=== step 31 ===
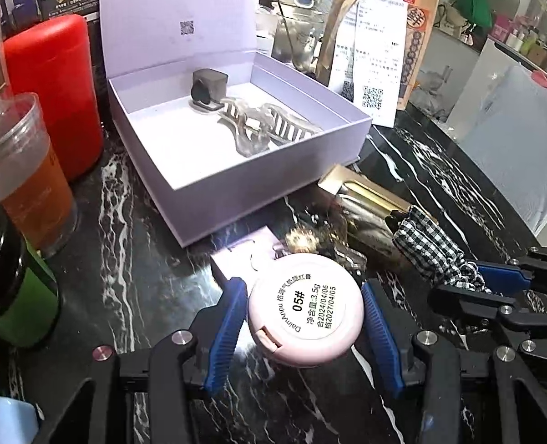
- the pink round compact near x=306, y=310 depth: 10.4 cm
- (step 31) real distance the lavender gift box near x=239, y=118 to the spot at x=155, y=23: 17.4 cm
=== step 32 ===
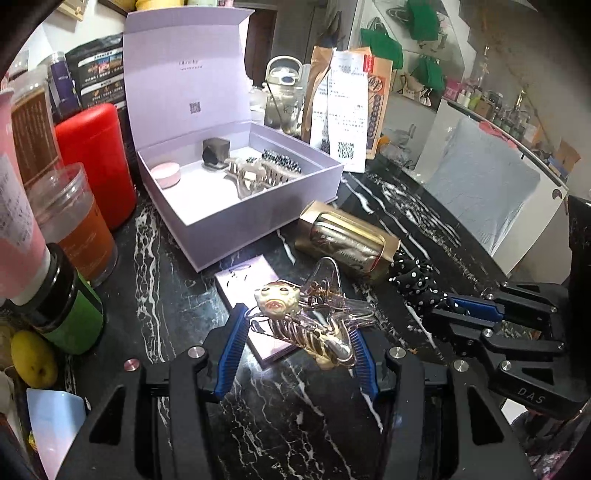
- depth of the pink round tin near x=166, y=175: 27.6 cm
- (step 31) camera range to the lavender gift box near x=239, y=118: 26.9 cm
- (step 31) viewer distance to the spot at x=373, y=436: 13.2 cm
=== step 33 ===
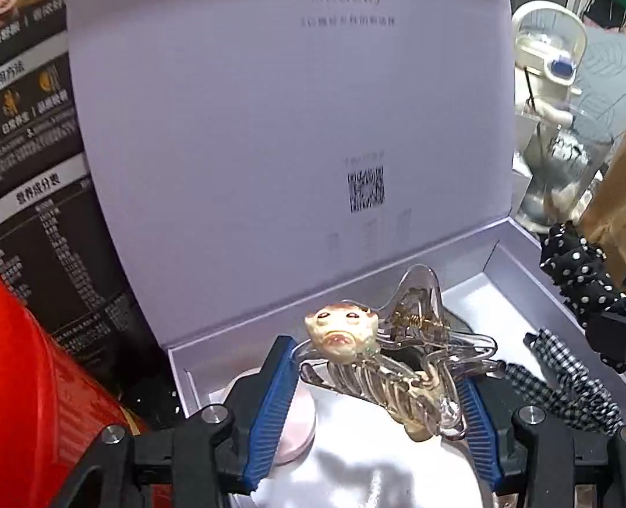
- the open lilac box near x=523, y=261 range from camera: 20.8 cm
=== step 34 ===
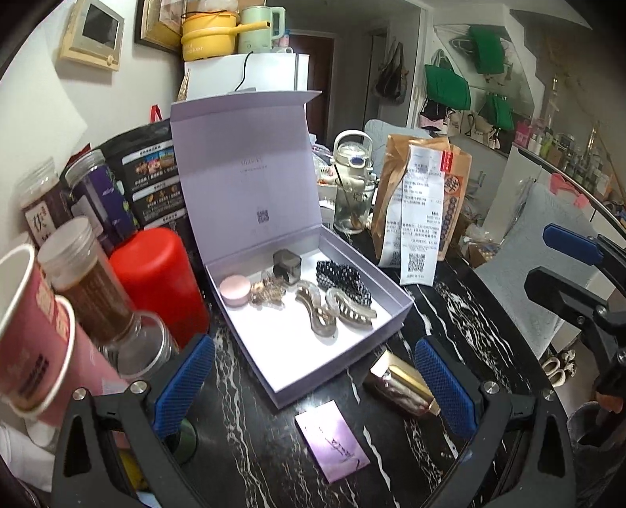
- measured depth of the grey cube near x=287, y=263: 37.5 cm
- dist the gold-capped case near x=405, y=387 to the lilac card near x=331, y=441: 10.1 cm
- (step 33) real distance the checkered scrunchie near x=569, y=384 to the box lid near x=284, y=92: 22.0 cm
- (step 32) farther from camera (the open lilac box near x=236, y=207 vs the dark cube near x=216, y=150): the dark cube
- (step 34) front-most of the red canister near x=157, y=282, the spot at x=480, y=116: the red canister near x=157, y=282
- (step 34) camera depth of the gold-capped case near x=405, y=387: 23.0 cm
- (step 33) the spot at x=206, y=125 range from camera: 12.2 cm
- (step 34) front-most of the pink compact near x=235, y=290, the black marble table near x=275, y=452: the black marble table
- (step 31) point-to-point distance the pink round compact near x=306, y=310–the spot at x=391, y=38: 39.8 cm
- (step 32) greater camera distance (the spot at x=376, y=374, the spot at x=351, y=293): the spot at x=351, y=293
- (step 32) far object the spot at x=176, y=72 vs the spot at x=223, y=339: the spot at x=176, y=72
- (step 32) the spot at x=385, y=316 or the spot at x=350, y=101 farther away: the spot at x=350, y=101
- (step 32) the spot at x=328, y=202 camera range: 31.4 cm
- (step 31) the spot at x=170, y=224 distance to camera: 20.6 cm
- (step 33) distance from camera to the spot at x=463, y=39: 14.5 cm
